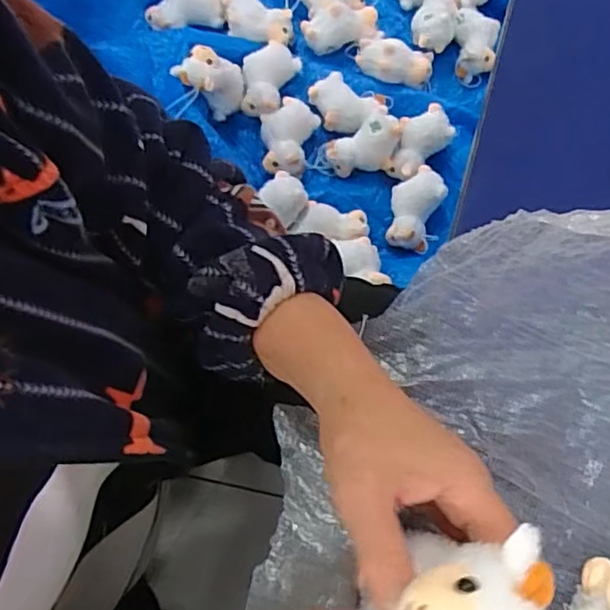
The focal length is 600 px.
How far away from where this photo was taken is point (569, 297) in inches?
13.41

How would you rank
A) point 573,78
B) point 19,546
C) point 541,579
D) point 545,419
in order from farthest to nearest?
1. point 573,78
2. point 545,419
3. point 19,546
4. point 541,579

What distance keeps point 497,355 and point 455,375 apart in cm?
2.8

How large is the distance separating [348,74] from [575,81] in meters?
0.619

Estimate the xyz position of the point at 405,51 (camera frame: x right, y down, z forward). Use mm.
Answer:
(161, -398, 924)

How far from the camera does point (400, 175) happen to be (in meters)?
0.904

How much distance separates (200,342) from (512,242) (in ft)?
0.571

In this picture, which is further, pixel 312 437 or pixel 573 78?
pixel 573 78

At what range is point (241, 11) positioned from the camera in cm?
94.0

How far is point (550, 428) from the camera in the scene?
0.321 metres

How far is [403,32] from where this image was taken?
98.3 cm

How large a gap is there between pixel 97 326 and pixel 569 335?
9.90 inches

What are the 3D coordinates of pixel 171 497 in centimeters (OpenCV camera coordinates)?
(-17.4, 25.8, 85.0)

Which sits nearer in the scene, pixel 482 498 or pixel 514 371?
pixel 482 498

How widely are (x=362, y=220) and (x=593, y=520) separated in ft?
2.010

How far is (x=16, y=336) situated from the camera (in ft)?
0.819

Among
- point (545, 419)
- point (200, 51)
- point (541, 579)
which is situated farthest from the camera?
point (200, 51)

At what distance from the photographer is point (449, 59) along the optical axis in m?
0.967

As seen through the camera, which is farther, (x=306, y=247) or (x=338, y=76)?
(x=338, y=76)

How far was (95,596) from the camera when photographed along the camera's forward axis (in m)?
0.368

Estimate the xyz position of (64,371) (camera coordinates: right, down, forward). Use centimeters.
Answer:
(-9.8, 2.7, 26.8)

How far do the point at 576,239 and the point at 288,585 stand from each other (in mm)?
240

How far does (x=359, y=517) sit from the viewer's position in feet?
0.802
